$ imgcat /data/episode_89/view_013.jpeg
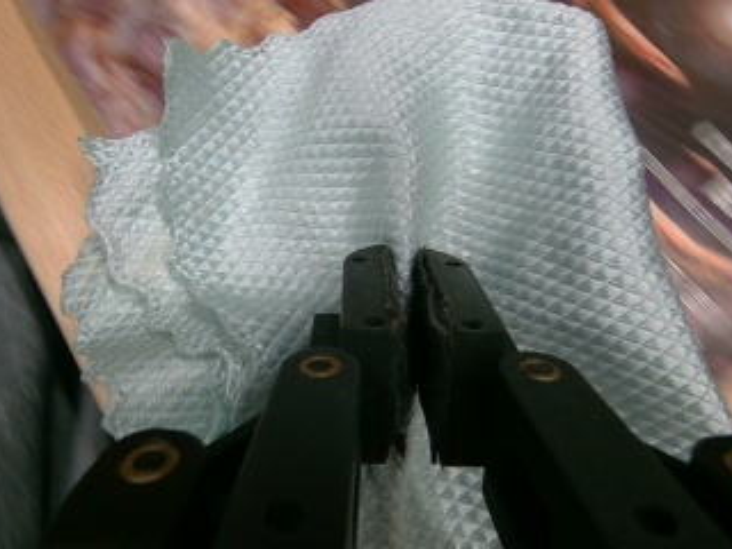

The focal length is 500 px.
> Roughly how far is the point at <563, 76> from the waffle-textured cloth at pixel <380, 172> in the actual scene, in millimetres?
41 mm
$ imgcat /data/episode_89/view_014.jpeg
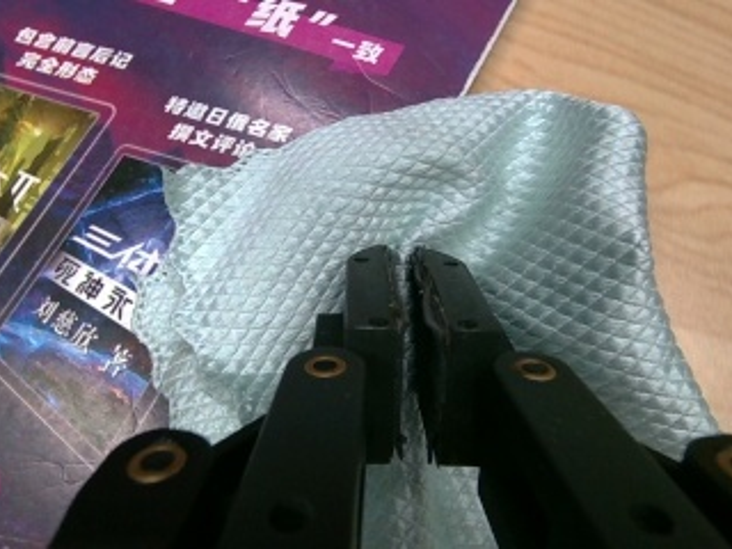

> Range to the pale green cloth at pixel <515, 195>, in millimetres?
104 mm
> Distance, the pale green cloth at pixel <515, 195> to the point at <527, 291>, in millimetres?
21 mm
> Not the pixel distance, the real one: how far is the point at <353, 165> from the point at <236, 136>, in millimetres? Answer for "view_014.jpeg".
36 mm
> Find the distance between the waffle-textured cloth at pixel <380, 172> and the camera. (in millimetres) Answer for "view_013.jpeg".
100 mm
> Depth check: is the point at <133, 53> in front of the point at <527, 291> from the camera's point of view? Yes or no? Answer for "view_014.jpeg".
No
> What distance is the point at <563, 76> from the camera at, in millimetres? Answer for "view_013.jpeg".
99 mm
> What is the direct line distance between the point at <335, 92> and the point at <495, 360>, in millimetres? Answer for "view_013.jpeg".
65 mm
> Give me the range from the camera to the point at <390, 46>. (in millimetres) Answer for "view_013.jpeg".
107 mm
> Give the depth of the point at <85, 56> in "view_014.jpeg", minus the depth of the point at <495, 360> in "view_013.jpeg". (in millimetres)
51 mm
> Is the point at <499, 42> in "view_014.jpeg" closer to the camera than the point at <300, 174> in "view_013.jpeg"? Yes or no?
No
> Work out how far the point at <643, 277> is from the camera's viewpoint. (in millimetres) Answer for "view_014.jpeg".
90 mm
